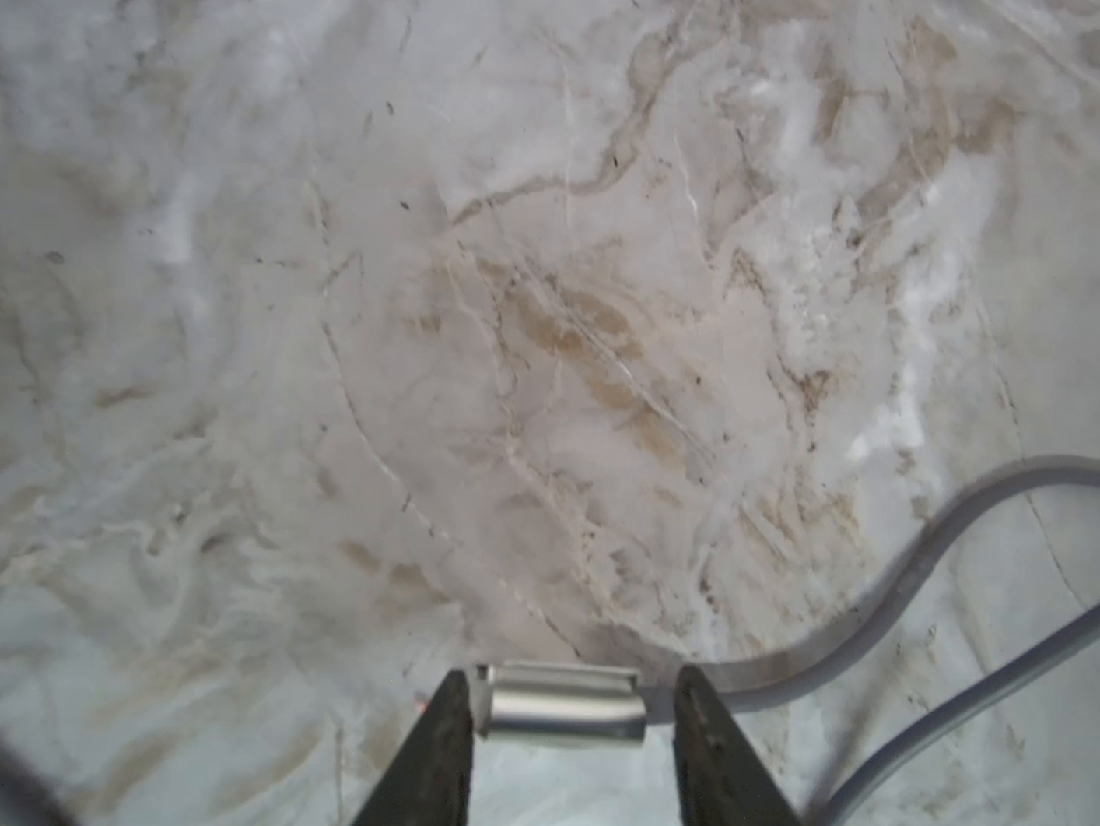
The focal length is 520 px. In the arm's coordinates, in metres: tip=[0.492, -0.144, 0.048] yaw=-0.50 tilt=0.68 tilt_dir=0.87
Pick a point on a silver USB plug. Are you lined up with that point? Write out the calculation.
Silver USB plug: at (565, 710)
Where the gripper would land if it went straight down: (571, 696)
Error right in the image ≈ -0.002 m
Error up in the image ≈ 0.000 m
Image right, in the arm's axes = (cos(yaw), sin(yaw)) = (cos(-0.50), sin(-0.50)) = (0.878, -0.479)
Image up, in the arm's axes = (-sin(yaw), cos(yaw)) = (0.479, 0.878)
Move = error right × image right + error up × image up = -0.002 × (0.878, -0.479) + 0.000 × (0.479, 0.878) = (-0.002, 0.001) m
Goal = tip + move = (0.492, -0.144) + (-0.002, 0.001) = (0.490, -0.143) m
Length of the move = √((-0.002)² + 0.001²) = 0.002 m
Lined up (within 0.02 m)? 0.002 < 0.02, so yes
